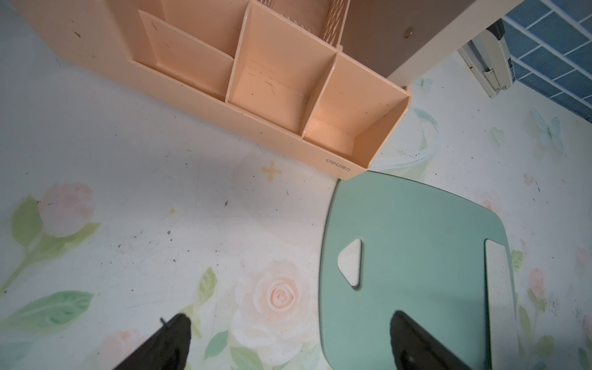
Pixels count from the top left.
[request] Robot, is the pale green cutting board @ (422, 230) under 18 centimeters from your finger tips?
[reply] no
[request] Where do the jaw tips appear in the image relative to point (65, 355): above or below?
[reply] above
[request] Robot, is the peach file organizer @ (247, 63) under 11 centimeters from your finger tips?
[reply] no
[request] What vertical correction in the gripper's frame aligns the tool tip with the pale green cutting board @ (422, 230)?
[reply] 9.6 centimeters down
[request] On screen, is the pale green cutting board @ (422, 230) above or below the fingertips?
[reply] above
